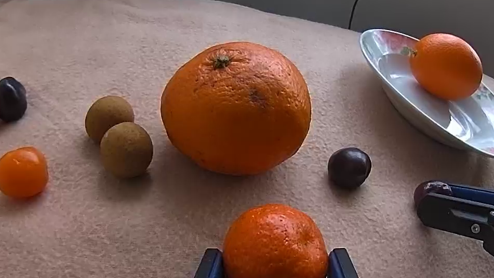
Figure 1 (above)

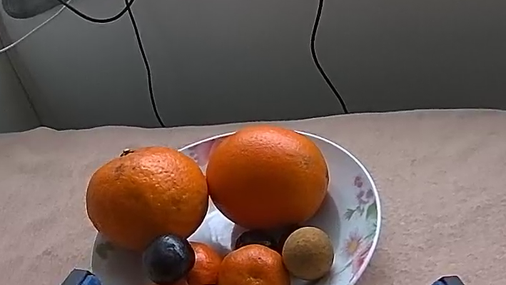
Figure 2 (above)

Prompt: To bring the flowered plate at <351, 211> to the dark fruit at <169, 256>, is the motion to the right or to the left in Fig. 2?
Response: left

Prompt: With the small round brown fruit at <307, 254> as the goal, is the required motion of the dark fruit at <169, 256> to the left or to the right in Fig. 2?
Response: right

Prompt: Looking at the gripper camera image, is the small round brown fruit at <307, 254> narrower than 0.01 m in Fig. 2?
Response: no

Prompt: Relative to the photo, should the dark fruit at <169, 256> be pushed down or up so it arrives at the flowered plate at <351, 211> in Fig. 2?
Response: up

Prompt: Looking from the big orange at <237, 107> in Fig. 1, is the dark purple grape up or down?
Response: down

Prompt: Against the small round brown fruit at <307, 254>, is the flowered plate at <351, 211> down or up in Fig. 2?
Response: up

